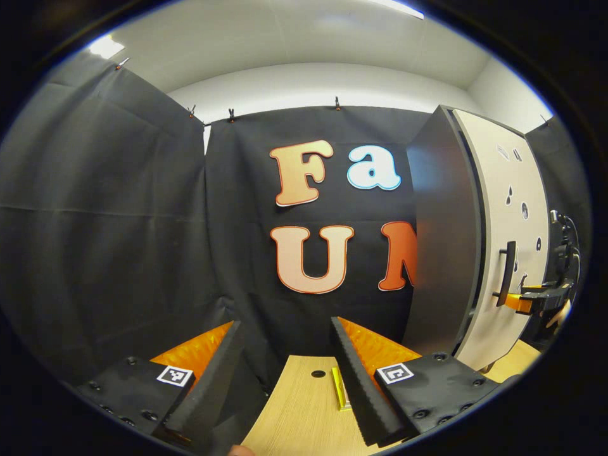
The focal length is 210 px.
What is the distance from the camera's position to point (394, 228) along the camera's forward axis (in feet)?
2.407

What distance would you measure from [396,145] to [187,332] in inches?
48.04

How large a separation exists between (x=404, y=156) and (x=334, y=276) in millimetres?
659

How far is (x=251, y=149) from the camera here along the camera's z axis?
33.87 inches

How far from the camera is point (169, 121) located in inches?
22.62

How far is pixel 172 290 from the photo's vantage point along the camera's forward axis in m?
0.550

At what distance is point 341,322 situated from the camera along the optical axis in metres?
0.133

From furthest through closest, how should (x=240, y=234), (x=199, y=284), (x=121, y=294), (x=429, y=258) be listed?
1. (x=240, y=234)
2. (x=199, y=284)
3. (x=429, y=258)
4. (x=121, y=294)

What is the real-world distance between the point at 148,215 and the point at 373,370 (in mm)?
687

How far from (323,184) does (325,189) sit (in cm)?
2.3

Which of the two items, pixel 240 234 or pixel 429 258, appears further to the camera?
pixel 240 234

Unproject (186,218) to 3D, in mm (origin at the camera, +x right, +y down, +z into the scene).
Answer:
(-448, -42, 682)

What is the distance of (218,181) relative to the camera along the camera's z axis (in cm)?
84.2

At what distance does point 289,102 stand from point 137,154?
0.814 metres

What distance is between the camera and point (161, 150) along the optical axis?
1.815ft

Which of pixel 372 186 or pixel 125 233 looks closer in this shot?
pixel 125 233

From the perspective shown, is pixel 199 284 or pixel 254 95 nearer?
pixel 199 284

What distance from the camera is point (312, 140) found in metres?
0.835

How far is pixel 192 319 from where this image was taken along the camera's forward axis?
0.603 m

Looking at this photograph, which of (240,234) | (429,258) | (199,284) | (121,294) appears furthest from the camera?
(240,234)

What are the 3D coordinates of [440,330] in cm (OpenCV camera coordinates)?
(37.2, 30.0, 38.0)

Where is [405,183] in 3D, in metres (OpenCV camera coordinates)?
(0.429, -0.207, 0.757)

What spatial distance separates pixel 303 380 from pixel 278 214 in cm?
77.5
